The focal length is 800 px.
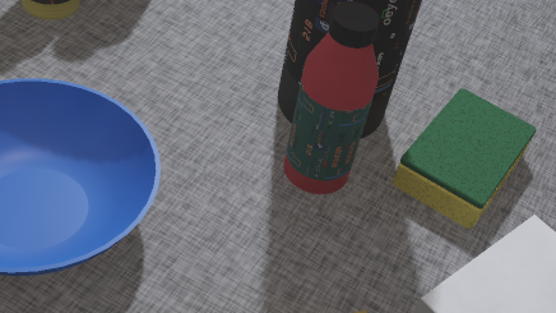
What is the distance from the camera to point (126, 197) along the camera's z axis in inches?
21.07

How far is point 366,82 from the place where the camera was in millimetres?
517

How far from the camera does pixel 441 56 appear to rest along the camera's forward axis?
71.9 cm

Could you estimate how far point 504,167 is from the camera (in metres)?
0.588

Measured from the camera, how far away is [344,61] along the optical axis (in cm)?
50.7

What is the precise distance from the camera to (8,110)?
1.836ft
